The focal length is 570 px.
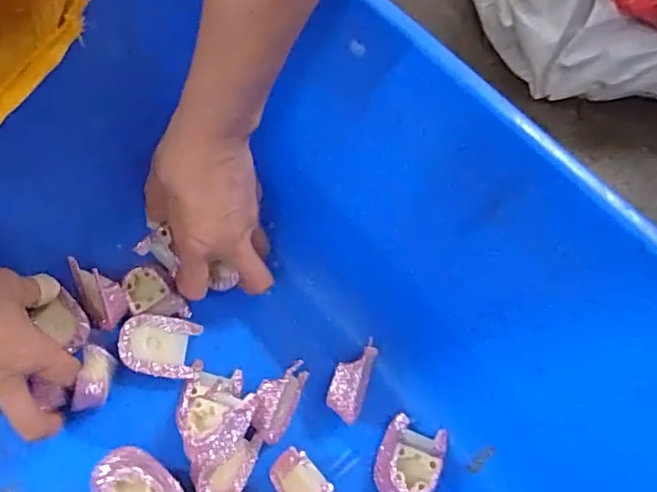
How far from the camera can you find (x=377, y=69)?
1.087 ft

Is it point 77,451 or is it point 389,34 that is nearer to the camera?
point 389,34

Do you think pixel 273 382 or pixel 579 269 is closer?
pixel 579 269

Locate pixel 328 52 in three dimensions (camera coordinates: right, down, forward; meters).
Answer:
(-0.003, -0.110, 0.337)

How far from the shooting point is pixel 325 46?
0.336m

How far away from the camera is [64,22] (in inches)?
10.91

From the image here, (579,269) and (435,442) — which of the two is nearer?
(579,269)

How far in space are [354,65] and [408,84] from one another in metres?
0.033

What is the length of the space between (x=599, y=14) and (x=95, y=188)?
86.6 centimetres

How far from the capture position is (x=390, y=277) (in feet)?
1.297

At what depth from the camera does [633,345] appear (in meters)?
0.321

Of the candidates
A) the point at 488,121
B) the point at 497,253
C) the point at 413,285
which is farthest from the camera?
the point at 413,285

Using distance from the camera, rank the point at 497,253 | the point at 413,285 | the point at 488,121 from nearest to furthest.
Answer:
the point at 488,121 < the point at 497,253 < the point at 413,285

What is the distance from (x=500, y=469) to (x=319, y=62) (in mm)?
283

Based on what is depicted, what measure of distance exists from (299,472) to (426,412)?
100mm

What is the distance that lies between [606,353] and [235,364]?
0.223 metres

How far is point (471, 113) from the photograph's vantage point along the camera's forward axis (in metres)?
0.314

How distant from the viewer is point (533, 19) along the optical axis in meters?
0.963

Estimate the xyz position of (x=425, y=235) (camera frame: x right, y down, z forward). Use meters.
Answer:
(0.057, -0.006, 0.374)

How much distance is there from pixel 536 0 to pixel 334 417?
803mm

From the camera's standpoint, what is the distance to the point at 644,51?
966 millimetres

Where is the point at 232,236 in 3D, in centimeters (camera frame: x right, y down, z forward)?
(-6.3, -0.6, 36.1)

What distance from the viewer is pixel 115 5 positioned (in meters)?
0.323
